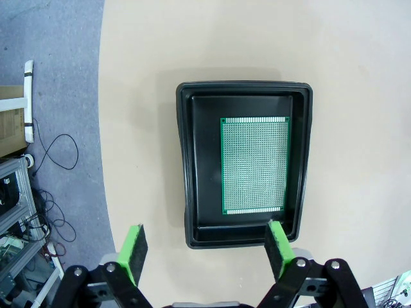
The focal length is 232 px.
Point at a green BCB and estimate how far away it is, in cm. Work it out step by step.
Location: (255, 166)
Edge pixels: (221, 166), (287, 166)
Apparent size = 287 − 221 = 66 px
Actual size ≈ 7.9 cm
Distance from the camera = focal length × actual size ÷ apparent size = 232 × 7.9 ÷ 66 = 27.8 cm
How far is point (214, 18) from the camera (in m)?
0.220
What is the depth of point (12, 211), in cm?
93.8
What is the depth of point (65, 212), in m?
1.243
